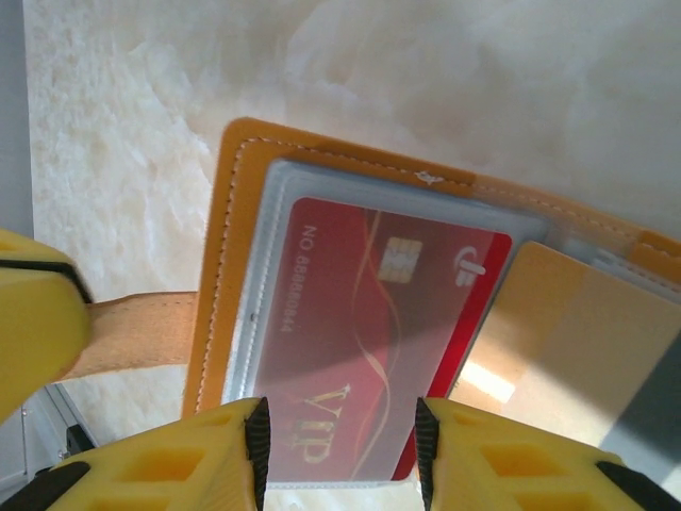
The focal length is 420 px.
fingertips to the red card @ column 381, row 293: 3 cm
